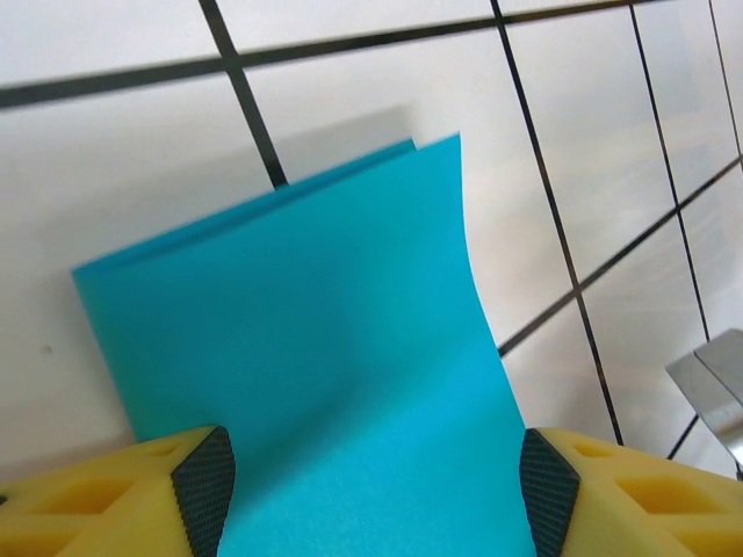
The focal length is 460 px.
- fingertip-to-thin teal-blue folded paper sheet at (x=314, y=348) lateral offset: Left: 1.5 cm
- the thin teal-blue folded paper sheet camera range: 10.9 cm
- wrist image vertical delta from the gripper's centerline to the thin teal-blue folded paper sheet: Up: 0.9 cm
